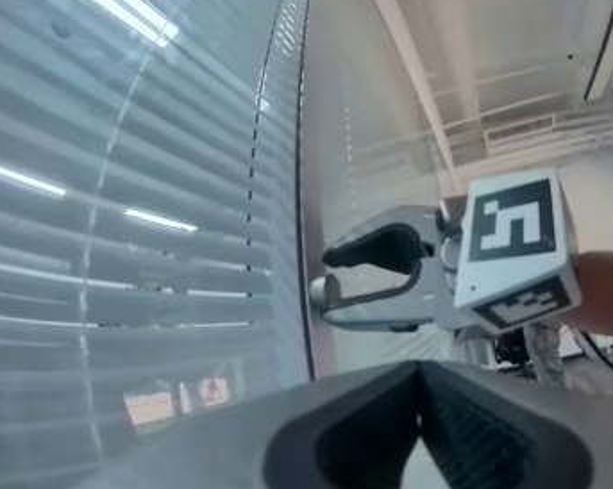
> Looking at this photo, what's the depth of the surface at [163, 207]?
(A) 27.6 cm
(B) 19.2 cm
B
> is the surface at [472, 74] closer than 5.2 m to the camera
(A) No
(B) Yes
B
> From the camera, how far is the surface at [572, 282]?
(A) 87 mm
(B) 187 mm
A
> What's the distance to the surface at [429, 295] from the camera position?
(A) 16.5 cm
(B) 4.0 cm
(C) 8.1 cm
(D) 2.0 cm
A
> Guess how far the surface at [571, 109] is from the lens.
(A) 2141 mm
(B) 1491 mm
A
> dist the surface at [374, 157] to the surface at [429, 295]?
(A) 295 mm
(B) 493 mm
B
